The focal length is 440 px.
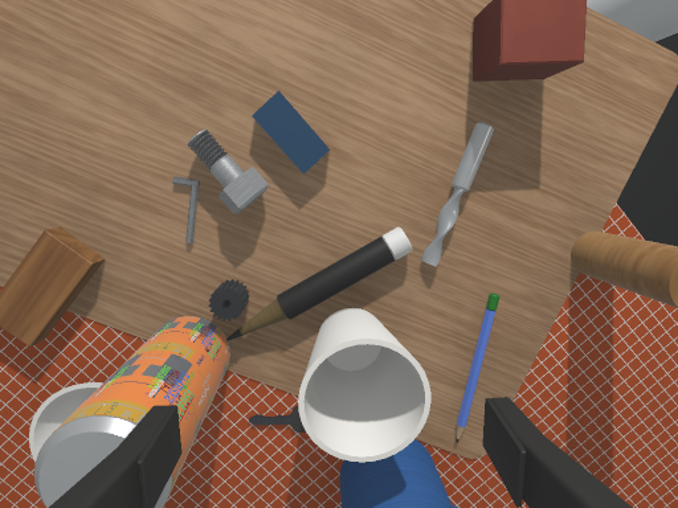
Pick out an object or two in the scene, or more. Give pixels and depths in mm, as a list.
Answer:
- key [281,420]: 315 mm
- bolt [228,173]: 266 mm
- cup [362,389]: 286 mm
- can [141,384]: 200 mm
- block [290,132]: 269 mm
- gear [232,294]: 275 mm

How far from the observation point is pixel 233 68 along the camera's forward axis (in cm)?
27.4

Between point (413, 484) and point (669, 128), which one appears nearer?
point (413, 484)

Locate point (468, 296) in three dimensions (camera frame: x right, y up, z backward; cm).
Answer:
(9.0, -3.0, -30.8)

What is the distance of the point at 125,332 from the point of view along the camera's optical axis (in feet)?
0.986

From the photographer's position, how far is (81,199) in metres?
0.283

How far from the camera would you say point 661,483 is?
344 mm

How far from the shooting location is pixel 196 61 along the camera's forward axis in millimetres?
273

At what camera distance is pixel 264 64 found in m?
0.275

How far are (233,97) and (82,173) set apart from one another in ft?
0.353

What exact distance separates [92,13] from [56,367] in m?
0.229

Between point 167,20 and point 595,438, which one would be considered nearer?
point 167,20

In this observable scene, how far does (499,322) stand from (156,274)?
23.8cm

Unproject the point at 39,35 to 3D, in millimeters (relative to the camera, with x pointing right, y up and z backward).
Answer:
(-180, 131, -265)

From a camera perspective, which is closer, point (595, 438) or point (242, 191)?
point (242, 191)

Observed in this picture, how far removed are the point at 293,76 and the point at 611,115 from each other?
210 mm

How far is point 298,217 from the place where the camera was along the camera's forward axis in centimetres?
29.2

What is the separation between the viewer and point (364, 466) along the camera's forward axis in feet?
0.973
